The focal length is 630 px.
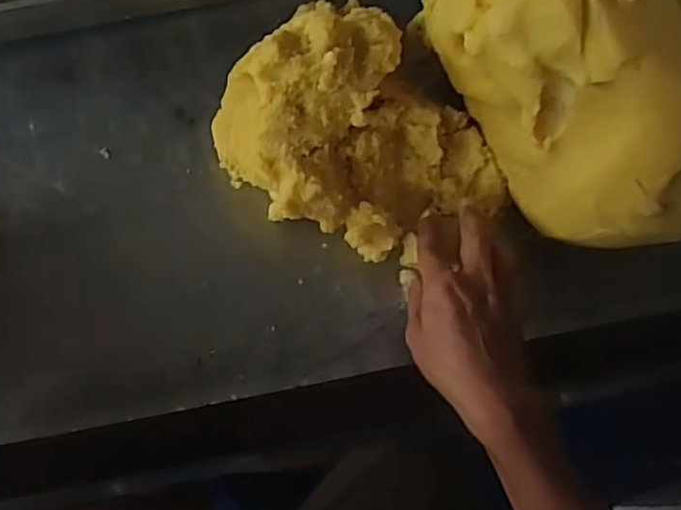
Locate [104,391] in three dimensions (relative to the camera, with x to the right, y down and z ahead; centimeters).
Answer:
(-17.9, 10.4, 45.2)

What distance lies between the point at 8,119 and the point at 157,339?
24.8cm

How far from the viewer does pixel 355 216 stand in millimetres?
524

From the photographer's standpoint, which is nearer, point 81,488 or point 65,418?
point 65,418

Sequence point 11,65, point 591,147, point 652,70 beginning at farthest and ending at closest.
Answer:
point 11,65 > point 591,147 > point 652,70

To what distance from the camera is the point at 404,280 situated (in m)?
0.527

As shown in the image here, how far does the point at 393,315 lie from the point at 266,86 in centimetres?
20.2

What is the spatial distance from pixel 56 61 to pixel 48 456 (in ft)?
1.266

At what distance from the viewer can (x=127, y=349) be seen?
18.48 inches

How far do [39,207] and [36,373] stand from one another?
0.468 feet

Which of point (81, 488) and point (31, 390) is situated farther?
point (81, 488)

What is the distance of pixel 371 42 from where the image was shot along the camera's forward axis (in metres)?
0.496

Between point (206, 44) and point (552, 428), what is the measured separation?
425mm

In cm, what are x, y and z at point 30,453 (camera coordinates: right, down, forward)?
(-30.5, 19.7, 57.1)

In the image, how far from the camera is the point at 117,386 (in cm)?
45.5

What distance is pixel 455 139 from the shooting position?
22.59 inches

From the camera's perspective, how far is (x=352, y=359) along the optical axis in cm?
49.8

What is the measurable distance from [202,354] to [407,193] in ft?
0.724

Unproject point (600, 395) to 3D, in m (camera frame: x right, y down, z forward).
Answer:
(0.423, 0.243, 1.225)

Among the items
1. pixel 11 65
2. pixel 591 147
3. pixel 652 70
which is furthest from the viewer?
pixel 11 65

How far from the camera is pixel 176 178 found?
531 millimetres

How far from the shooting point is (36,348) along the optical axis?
0.451m

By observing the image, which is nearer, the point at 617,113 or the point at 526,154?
the point at 617,113
